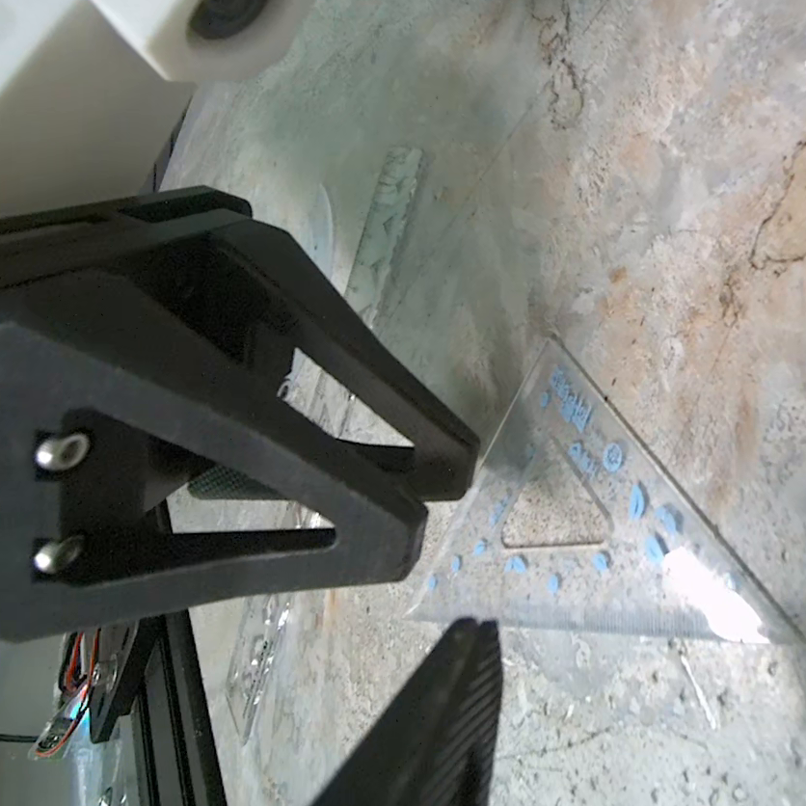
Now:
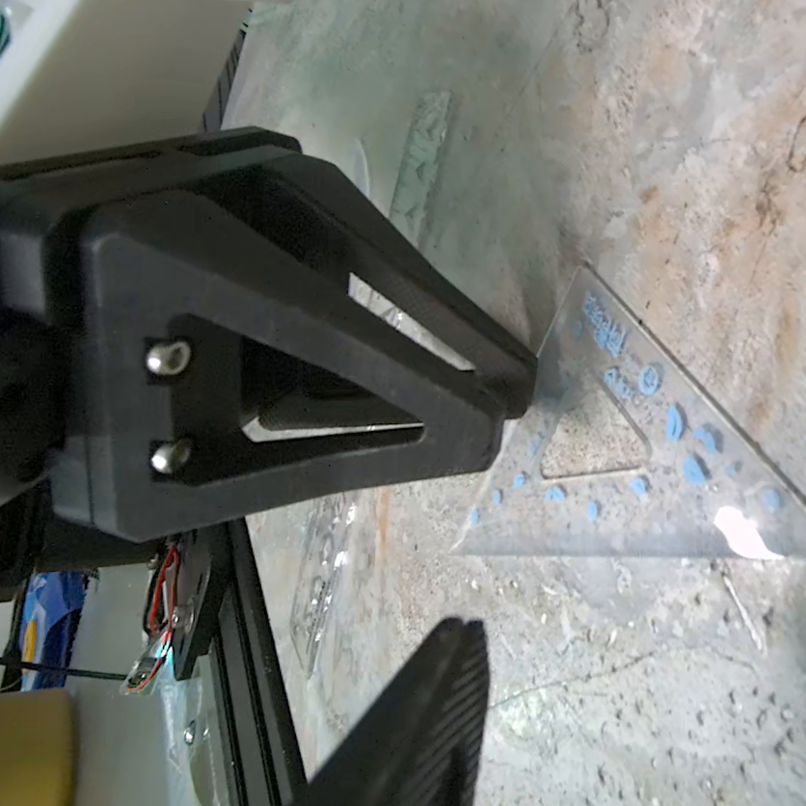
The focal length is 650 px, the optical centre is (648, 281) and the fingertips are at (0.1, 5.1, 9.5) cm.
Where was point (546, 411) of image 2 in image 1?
[509, 479]
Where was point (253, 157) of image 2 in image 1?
[199, 224]
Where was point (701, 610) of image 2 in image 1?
[658, 688]
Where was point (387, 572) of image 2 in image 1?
[335, 634]
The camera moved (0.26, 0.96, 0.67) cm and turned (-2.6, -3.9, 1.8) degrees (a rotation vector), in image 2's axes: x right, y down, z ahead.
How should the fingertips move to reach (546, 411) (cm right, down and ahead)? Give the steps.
In image 1: (509, 479)
Lens distortion: small, but non-square pixels can throw off triangulation
Estimated depth ≈ 15.4 cm
Right of the camera ≈ -2.4 cm
Down from the camera ≈ 2.9 cm
Offset = (right, down, depth) - fingertips = (-2.4, 2.9, 15.4) - (0.1, 5.1, 9.5) = (-2.5, -2.2, 5.9) cm
Between the fingers? no
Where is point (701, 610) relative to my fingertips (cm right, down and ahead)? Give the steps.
In image 1: (658, 688)
Lens distortion: small, but non-square pixels can throw off triangulation
Estimated depth ≈ 11.6 cm
Right of the camera ≈ 0.9 cm
Down from the camera ≈ 5.5 cm
Offset = (right, down, depth) - fingertips = (0.9, 5.5, 11.6) - (0.1, 5.1, 9.5) = (0.8, 0.4, 2.1) cm
Between the fingers? no
